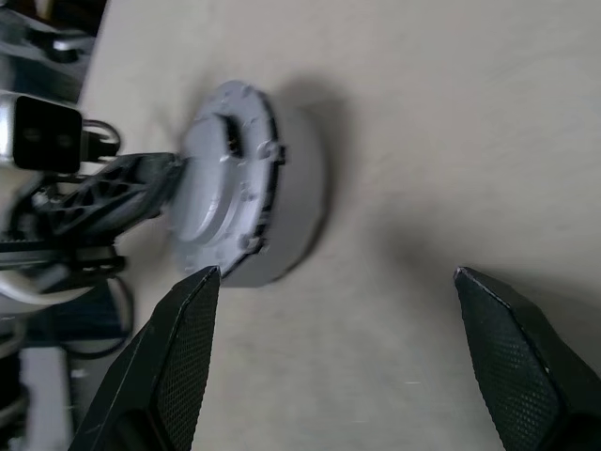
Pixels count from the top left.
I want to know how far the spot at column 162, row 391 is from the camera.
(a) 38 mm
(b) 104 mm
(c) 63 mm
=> c
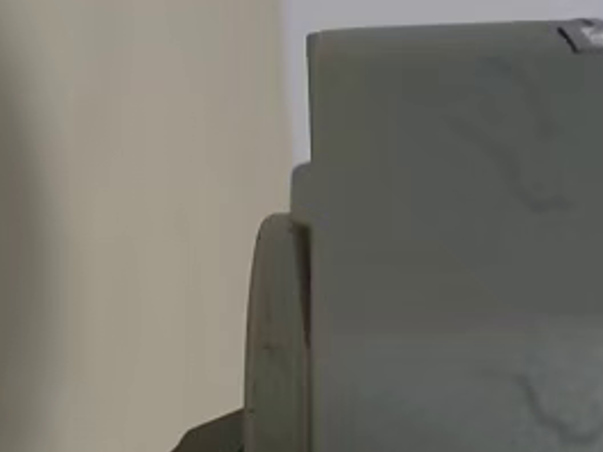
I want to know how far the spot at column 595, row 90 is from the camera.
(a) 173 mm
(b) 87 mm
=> b
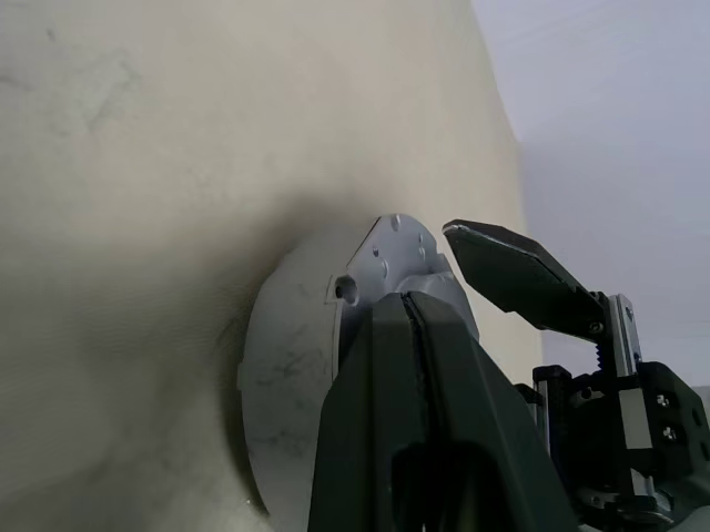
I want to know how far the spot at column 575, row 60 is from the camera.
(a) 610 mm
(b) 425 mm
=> a
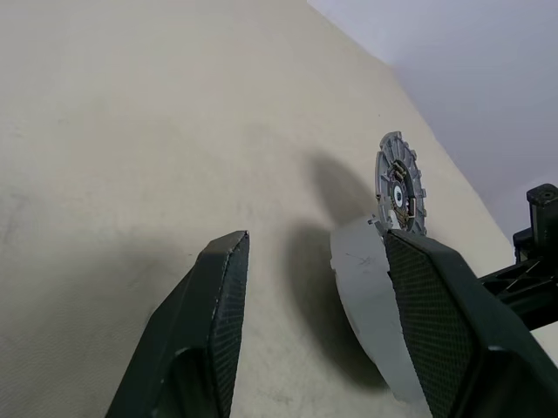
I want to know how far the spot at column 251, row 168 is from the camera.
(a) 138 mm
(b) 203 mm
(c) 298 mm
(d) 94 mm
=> b
